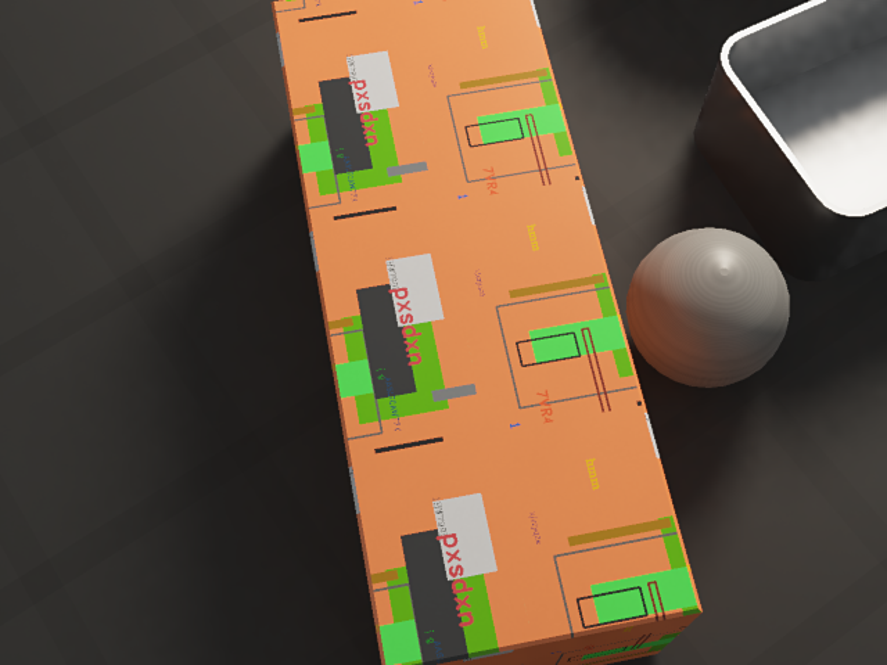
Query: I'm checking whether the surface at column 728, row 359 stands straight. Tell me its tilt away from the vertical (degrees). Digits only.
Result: 26
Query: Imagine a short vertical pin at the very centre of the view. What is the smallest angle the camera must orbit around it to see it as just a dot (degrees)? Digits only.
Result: 24
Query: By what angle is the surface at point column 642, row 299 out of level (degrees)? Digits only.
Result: 65
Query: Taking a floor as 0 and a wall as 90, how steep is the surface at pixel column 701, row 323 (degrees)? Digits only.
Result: 38
